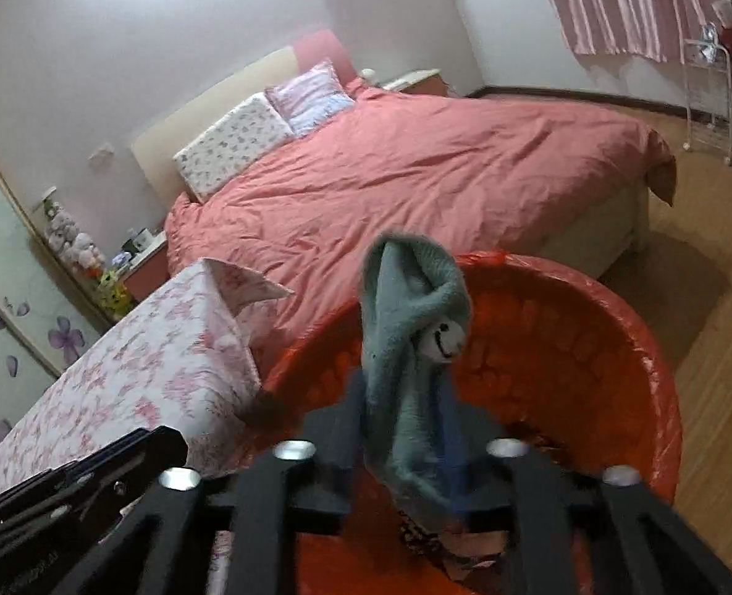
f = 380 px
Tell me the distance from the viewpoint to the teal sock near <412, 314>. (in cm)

Approx. 11.0cm.

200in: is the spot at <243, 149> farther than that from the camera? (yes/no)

No.

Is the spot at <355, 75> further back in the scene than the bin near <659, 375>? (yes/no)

Yes.

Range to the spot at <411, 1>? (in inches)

Approx. 87.5in.

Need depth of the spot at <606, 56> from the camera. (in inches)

Approx. 65.5in.

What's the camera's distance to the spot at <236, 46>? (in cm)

Approx. 194.6cm.

